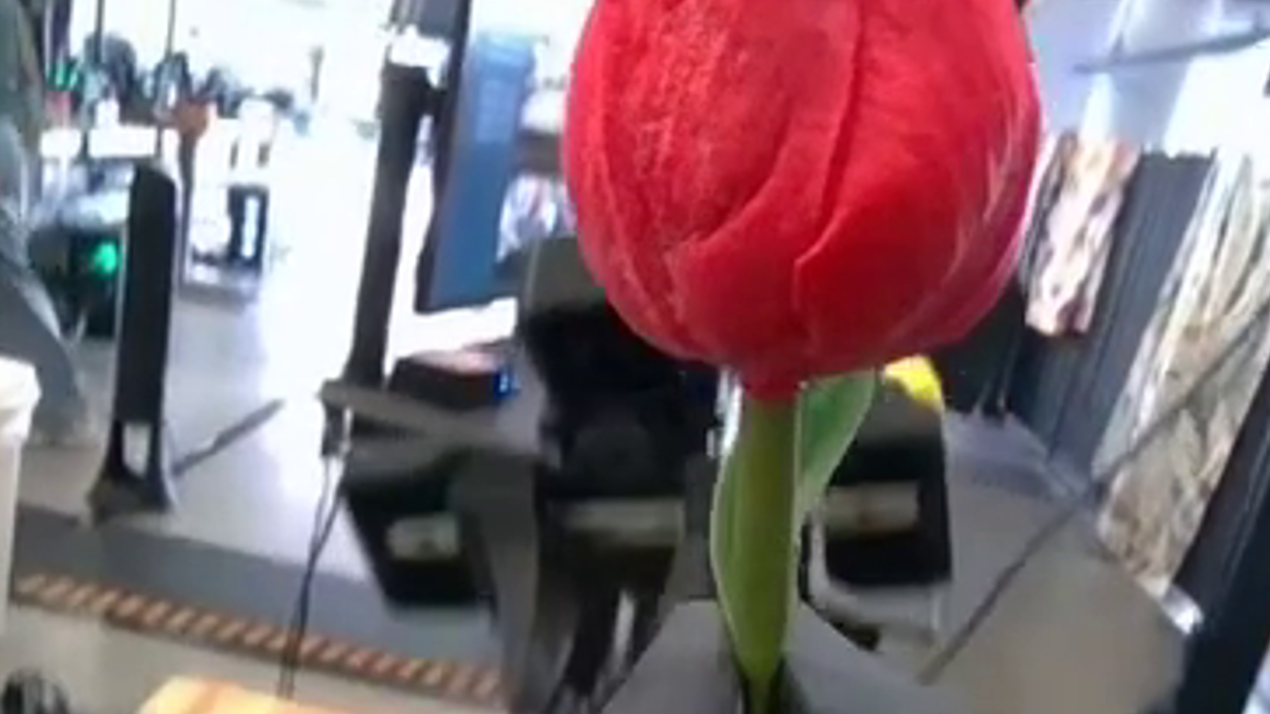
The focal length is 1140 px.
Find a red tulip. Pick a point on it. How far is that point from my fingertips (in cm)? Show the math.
Where the fingertips would meet: pixel (748, 679), depth ≈ 11.0 cm
Red tulip: pixel (799, 124), depth ≈ 8.2 cm
Ahead = object depth − fingertip depth = 8.2 − 11.0 = -2.8 cm
Right of the fingertips ≈ 0.1 cm
Down from the fingertips ≈ -4.5 cm
Distance = √(ahead² + right² + down²) = √((-2.8)² + 0.1² + (-4.5)²) = 5.3 cm
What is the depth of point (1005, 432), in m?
5.560
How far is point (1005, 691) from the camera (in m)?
3.325
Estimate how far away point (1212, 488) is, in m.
3.959
